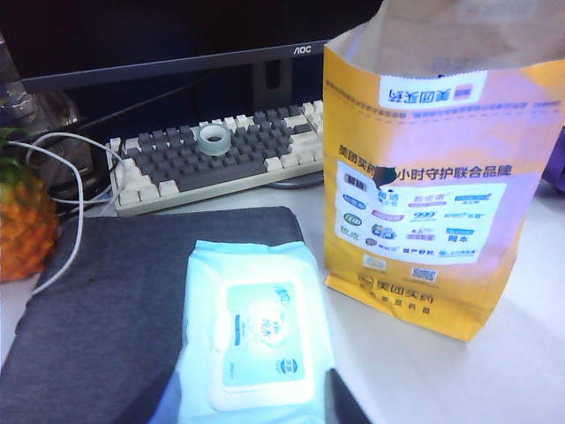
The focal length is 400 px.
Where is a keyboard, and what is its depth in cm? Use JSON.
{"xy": [187, 163], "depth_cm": 54.5}
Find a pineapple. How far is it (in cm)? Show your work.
Pixel: (28, 218)
Endpoints: (29, 170), (29, 276)
Size in the image = 276 - 170 = 106 px
Physical size: about 11.3 cm
Depth = focal length * physical size / size in the image = 400 * 11.3 / 106 = 42.6 cm
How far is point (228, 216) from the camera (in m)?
0.487
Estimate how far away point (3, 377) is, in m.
0.332
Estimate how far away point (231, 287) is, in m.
0.349
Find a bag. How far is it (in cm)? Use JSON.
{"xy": [444, 90], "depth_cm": 21.3}
